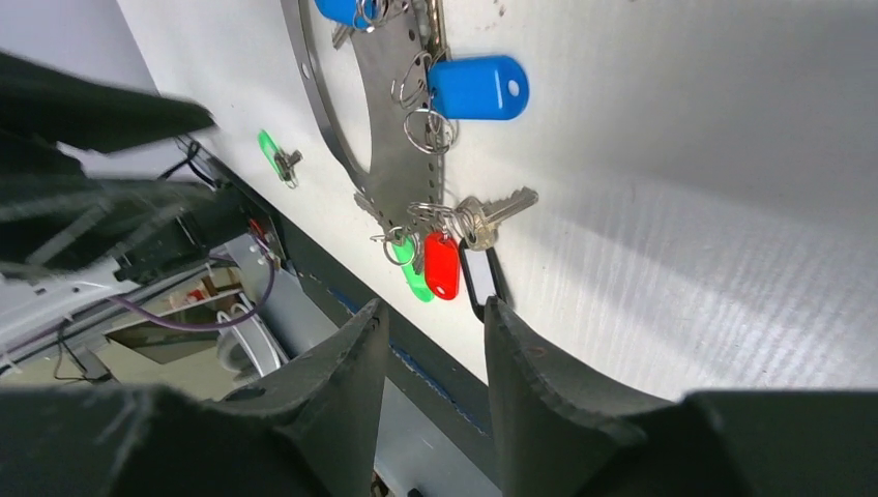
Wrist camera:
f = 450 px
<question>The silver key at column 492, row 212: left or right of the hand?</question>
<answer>Right.</answer>
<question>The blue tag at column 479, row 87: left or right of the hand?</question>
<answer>Right.</answer>
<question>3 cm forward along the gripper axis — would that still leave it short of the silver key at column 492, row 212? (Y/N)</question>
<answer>Y.</answer>
